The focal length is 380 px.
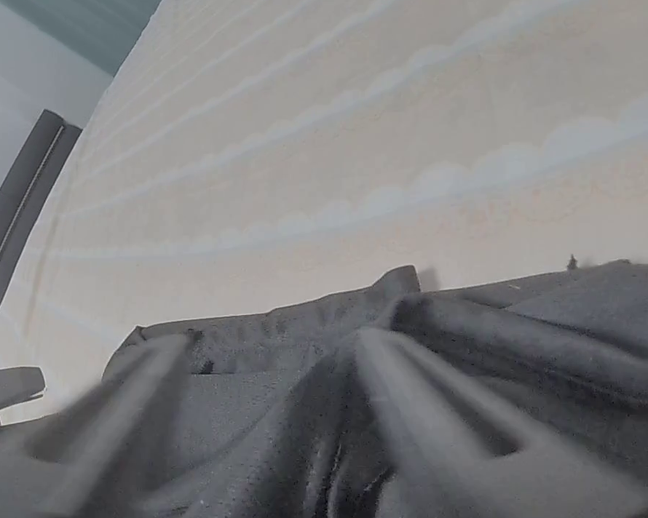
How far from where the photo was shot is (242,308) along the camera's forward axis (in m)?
0.211

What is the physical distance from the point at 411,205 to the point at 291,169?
0.089 metres

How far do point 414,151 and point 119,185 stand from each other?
0.416m

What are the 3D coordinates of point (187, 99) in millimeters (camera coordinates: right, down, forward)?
(-160, -183, 396)

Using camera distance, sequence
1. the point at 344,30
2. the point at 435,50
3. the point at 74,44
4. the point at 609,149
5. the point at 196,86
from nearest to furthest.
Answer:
the point at 609,149
the point at 435,50
the point at 344,30
the point at 196,86
the point at 74,44

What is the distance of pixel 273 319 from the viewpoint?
0.174 meters

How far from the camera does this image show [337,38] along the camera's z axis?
0.239 m

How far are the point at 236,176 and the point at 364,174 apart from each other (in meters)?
0.115

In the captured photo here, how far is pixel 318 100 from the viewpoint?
0.230 m

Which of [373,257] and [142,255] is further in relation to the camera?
[142,255]

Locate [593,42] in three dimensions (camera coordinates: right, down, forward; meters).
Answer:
(0.115, -0.079, 0.122)

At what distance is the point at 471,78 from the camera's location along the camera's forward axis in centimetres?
15.9

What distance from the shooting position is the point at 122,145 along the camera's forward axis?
51.4 centimetres

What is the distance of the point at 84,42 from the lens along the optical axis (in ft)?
5.749

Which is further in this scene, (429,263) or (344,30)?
(344,30)

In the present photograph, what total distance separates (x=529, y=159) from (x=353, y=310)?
87mm

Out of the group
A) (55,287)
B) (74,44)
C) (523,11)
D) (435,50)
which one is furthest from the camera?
(74,44)

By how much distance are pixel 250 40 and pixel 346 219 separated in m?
0.271

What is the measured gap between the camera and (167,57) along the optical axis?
0.552 metres

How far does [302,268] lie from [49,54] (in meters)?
2.603

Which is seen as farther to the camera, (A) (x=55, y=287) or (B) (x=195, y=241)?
(A) (x=55, y=287)

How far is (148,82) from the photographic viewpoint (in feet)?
1.884

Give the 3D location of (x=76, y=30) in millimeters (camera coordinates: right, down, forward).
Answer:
(-1482, -1295, 1649)
